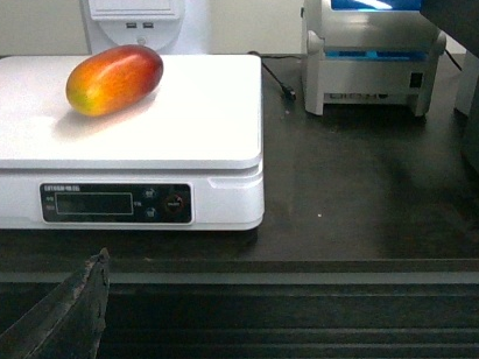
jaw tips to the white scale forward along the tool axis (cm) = 26.0
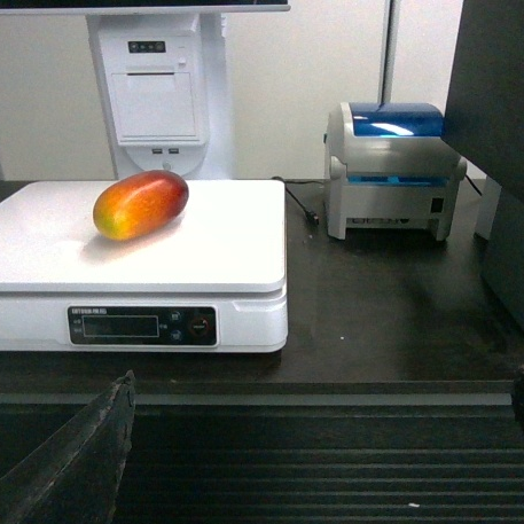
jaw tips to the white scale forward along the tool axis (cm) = 26.3
